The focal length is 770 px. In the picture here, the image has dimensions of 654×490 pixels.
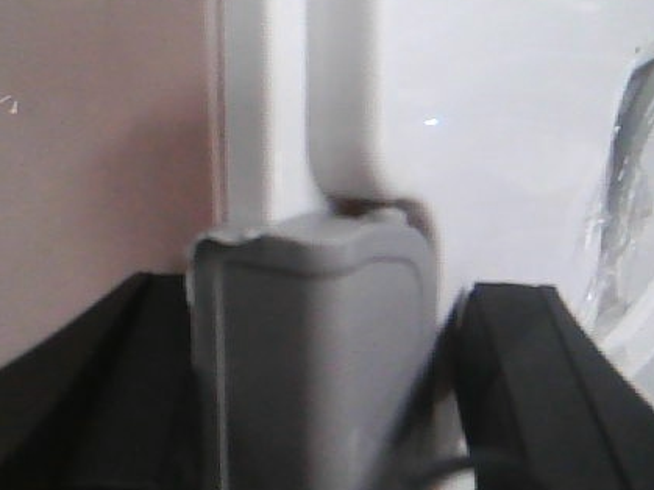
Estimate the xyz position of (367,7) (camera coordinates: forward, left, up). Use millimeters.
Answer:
(91, -5, 29)

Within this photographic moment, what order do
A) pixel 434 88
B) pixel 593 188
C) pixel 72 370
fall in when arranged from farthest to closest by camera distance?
pixel 593 188 → pixel 434 88 → pixel 72 370

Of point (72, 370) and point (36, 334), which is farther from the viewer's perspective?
point (36, 334)

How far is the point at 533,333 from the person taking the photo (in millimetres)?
98

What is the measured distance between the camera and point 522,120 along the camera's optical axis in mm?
128

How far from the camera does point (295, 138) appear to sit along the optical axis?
0.096m

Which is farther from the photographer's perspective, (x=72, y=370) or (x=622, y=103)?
(x=622, y=103)

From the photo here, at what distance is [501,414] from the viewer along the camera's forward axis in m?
0.087

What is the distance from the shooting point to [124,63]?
0.334 feet

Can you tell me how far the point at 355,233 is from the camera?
89 millimetres

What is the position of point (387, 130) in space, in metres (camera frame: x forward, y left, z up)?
(0.098, -0.008, 0.015)

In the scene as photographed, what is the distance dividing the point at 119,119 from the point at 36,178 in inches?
0.94

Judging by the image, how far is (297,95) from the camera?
0.093 metres

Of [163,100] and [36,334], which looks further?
[36,334]

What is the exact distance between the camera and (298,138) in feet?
0.316

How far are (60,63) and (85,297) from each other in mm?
38

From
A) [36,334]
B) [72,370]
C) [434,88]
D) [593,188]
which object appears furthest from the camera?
[593,188]

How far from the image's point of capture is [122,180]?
0.110m

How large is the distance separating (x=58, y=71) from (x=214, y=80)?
3.0 centimetres

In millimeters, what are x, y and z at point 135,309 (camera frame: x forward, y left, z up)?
(99, 24, -8)

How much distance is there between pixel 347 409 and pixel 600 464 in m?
0.030

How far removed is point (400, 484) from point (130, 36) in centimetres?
7.2
